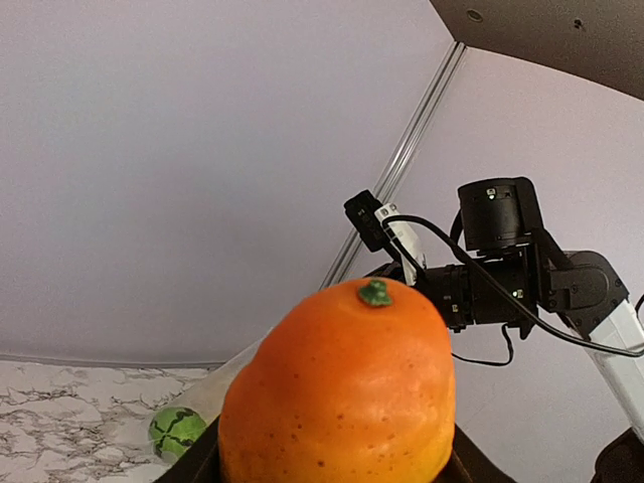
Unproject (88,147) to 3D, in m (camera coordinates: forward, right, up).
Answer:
(0.371, -0.329, 0.138)

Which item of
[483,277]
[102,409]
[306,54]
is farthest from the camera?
[306,54]

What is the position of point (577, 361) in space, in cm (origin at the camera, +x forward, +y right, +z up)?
(46.7, 44.0, -20.1)

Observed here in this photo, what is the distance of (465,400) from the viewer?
1.928ft

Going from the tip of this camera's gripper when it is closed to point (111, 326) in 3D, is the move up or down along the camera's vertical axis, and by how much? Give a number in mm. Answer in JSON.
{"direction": "down", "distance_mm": 86}

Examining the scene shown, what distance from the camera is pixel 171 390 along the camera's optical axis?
54.9cm

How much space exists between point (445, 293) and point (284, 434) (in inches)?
9.96

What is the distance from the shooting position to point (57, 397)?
0.376m

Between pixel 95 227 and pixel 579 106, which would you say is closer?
pixel 95 227

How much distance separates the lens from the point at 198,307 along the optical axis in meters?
0.622

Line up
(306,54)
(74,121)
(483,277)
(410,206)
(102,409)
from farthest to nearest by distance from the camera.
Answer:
(410,206) → (306,54) → (102,409) → (74,121) → (483,277)

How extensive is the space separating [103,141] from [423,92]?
2.251ft

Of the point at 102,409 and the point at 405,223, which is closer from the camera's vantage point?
the point at 405,223

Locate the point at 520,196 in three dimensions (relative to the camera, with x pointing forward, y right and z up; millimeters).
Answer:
(253, 162, 43)

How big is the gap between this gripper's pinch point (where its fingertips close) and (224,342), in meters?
0.679

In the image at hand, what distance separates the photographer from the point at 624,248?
44.4 cm

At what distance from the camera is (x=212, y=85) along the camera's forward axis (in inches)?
17.65

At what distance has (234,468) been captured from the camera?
0.060 meters

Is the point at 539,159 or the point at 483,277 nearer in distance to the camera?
the point at 483,277

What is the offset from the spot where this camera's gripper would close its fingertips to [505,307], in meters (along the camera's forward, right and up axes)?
(0.163, 0.147, 0.003)

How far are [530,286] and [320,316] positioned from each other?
0.846 ft

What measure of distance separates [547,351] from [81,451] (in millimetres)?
768

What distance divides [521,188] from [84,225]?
0.550 meters

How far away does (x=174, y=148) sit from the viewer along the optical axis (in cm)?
45.9

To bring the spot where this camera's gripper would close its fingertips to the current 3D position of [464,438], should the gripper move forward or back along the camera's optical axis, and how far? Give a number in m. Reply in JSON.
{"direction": "back", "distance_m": 0.023}

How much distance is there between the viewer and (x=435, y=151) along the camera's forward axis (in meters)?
0.736

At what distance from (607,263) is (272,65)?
52.2cm
